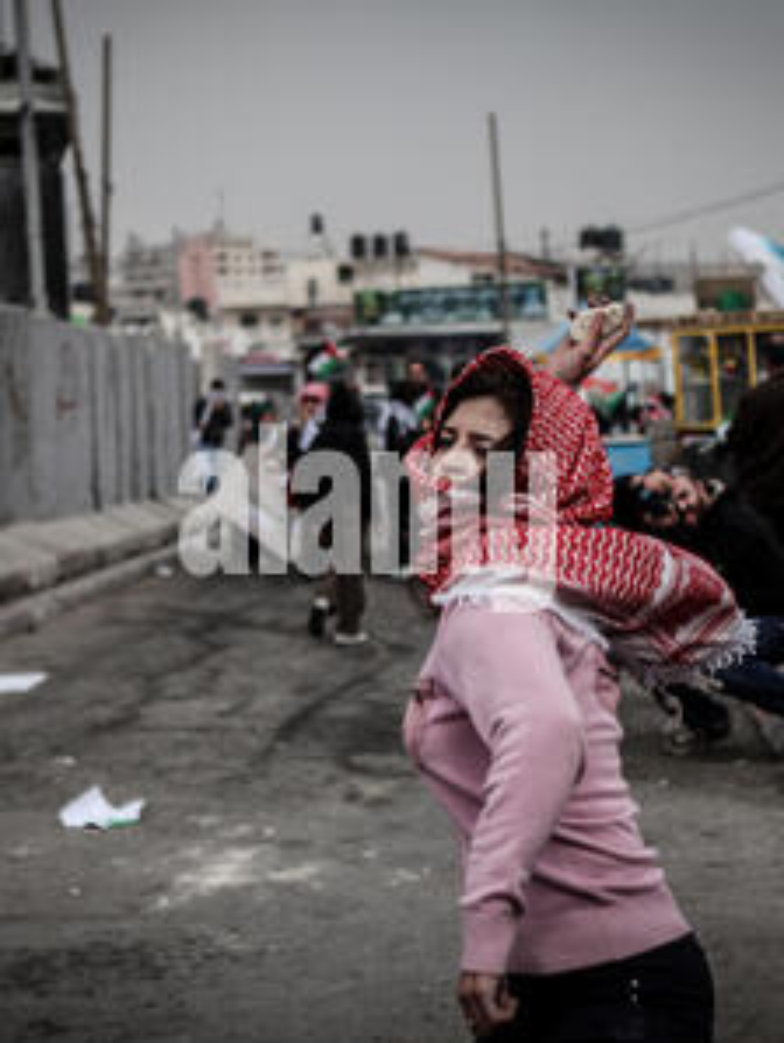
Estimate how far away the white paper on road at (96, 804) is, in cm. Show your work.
Opposite edges: (62, 806), (144, 808)
Physical span ≈ 35.0 cm
Span in pixels = √((144 − 62)² + (808 − 806)²) = 82 px
Focal length ≈ 1870 px
Distance from the camera = focal length × physical span / span in pixels = 1870 × 35.0 / 82 = 798.2 cm
